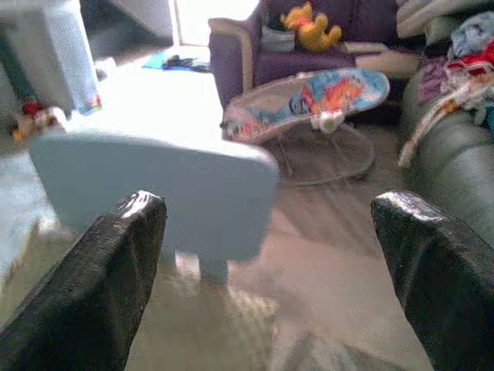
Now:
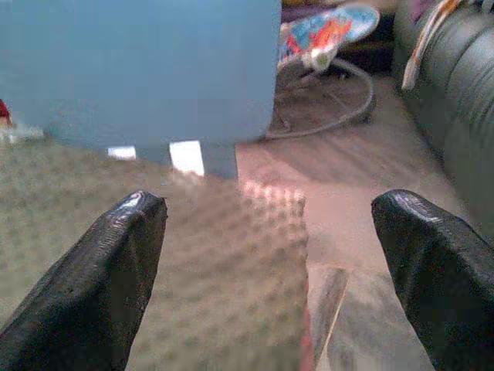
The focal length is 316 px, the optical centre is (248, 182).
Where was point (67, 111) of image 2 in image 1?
[97, 215]
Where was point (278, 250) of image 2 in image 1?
out of view
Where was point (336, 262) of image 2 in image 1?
[308, 324]
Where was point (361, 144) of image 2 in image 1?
[354, 205]
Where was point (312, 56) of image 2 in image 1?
[321, 119]
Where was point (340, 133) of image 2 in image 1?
[338, 188]
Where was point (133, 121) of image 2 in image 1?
hidden
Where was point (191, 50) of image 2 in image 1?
[201, 196]
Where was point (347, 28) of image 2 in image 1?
[359, 91]
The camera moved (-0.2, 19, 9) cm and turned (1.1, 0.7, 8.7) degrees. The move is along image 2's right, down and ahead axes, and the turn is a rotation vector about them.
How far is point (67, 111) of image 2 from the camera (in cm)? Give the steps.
Match in image 1: (97, 215)
Lens distortion: small
Corrected for the turn = (97, 215) rotated by (-1.1, -0.7, -8.7) degrees = (99, 244)
Disparity in y = 244 - 111 = 133 px
Pixels from centre = 244 - 182 = 62 px
Depth = (focal length · move down - pixels from centre · move ahead) / disparity = (316 · 19 - 62 · 9) / 133 = (6004 - 558) / 133 = 5446 / 133 = 40.9 cm
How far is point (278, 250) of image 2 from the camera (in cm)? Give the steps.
Match in image 1: out of view, so can't triangulate
Depth by eye ≈ 32.1 cm
